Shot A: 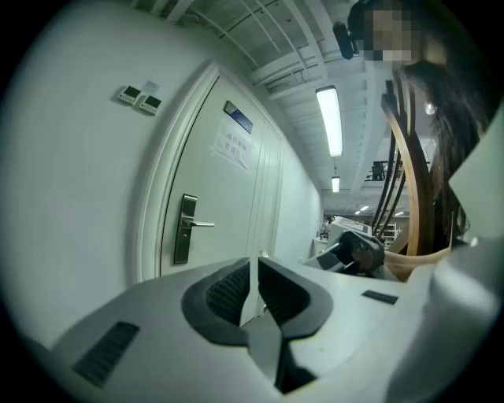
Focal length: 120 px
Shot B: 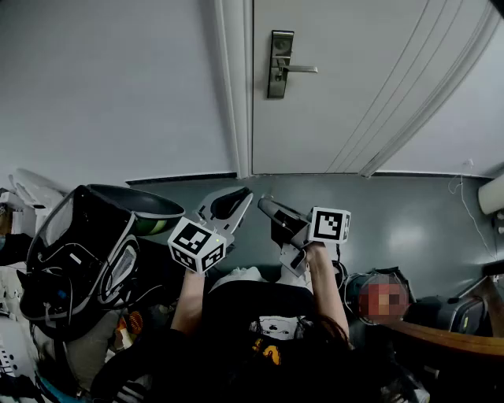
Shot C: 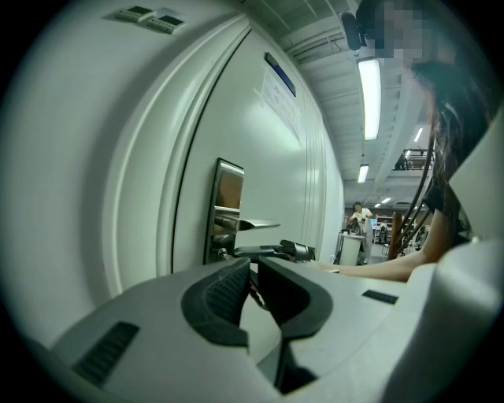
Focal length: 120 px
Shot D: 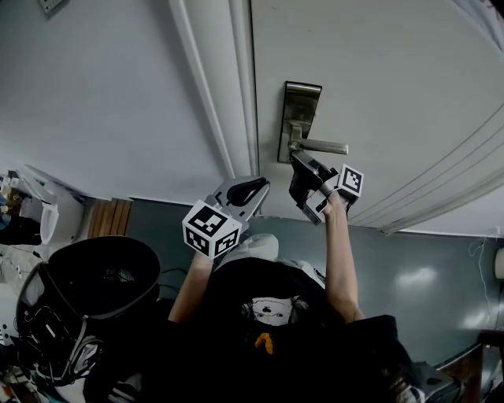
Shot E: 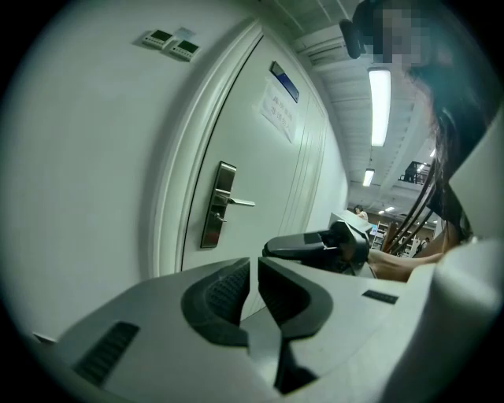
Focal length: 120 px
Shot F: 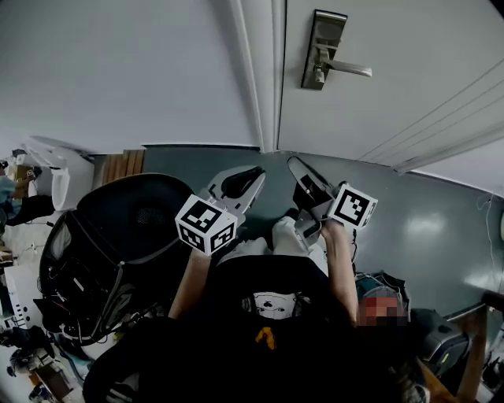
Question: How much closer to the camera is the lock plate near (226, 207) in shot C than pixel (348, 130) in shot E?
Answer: 1320 mm

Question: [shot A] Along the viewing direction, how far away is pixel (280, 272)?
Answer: 76 mm

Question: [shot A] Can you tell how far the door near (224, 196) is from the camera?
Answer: 713 mm

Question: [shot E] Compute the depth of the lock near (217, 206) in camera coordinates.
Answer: 432 mm

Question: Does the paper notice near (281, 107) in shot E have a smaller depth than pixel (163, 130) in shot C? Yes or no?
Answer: No

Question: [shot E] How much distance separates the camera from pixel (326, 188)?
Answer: 1426 mm

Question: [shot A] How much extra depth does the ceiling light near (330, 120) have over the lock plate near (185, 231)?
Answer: 571 mm

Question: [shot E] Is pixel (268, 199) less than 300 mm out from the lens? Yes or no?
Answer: No

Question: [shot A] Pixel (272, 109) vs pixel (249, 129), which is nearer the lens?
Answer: Pixel (249, 129)

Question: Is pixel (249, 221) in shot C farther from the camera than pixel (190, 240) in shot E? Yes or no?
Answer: No

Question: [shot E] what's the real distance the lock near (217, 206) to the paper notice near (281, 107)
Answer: 639 mm

